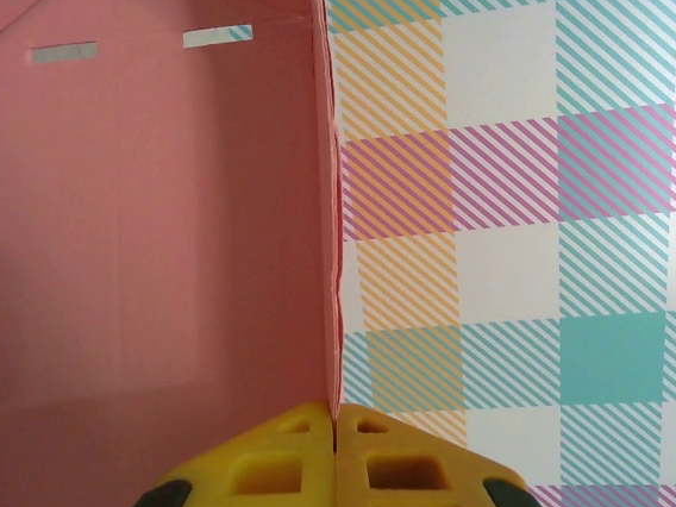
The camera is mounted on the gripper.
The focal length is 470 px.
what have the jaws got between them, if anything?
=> the edge of a pink cardboard wall
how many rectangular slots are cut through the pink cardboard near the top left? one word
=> Two
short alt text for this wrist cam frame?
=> Yellow gripper at a pink cardboard edge
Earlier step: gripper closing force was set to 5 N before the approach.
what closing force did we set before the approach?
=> The closing force was set to 5 N.
Along the viewing direction, how far away is pixel x=33, y=377? (Unit: inches) Format: JSON
=> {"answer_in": 4.7}
What's the depth to the pink panel at x=144, y=229? (Unit: inches) Format: JSON
=> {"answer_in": 4.6}
